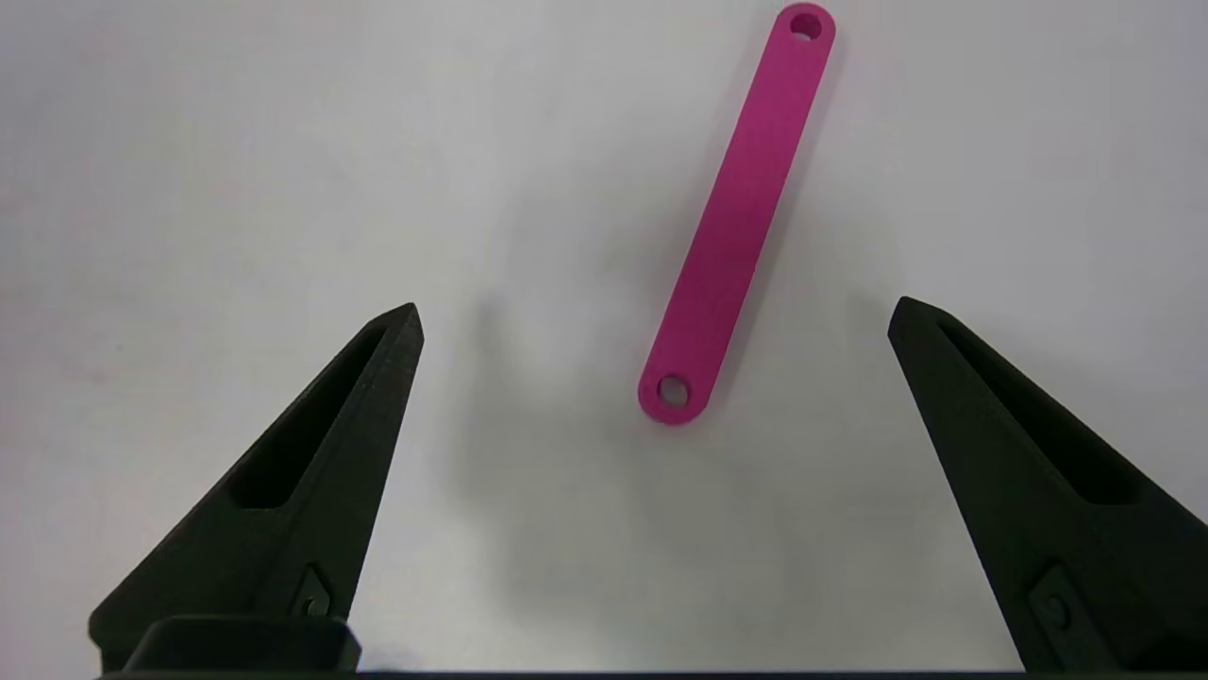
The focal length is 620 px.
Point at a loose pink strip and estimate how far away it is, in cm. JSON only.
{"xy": [736, 218], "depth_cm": 16.7}
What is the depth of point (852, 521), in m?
0.157
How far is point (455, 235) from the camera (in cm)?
17.5
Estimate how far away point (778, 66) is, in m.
0.177
